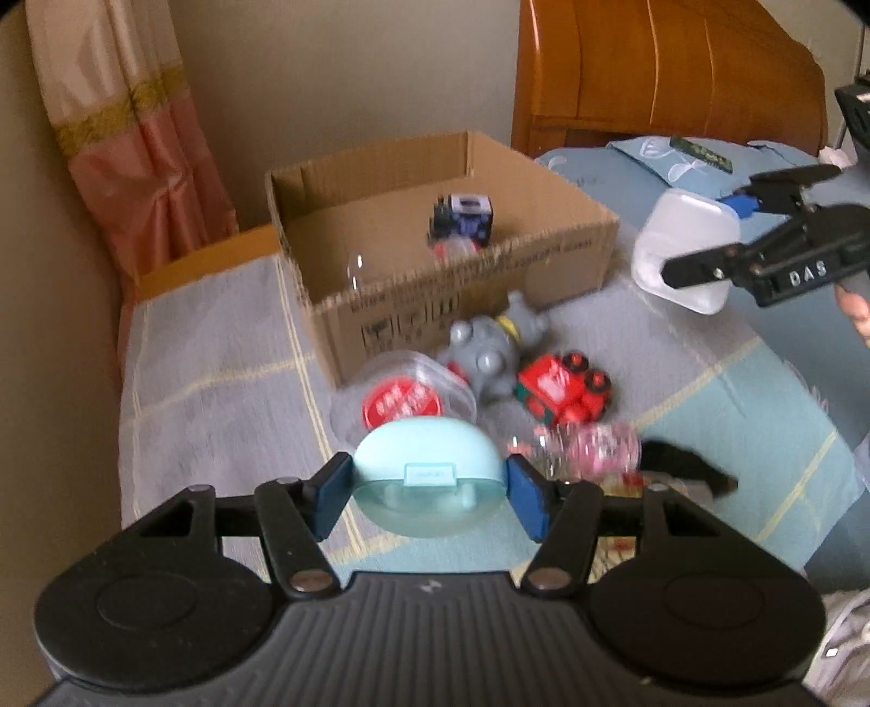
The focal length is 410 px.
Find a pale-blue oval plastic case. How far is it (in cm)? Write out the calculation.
Position in the image: (430, 477)
Opposite edges: (355, 478), (505, 475)
Apparent size = sqrt((505 - 355)^2 + (478 - 475)^2) = 150 px
Actual size ≈ 4.8 cm
Depth = focal length * actual size / apparent size = 410 * 4.8 / 150 = 13.1 cm
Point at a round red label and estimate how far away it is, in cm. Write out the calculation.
Position in the image: (400, 396)
Opposite edges: (363, 407), (435, 391)
Apparent size = sqrt((435 - 363)^2 + (407 - 391)^2) = 74 px
Actual size ≈ 4.1 cm
Depth = focal length * actual size / apparent size = 410 * 4.1 / 74 = 22.7 cm
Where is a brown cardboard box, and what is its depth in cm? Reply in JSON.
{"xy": [364, 202], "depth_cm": 41.7}
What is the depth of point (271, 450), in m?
0.239
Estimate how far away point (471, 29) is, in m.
0.649
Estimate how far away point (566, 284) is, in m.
0.301
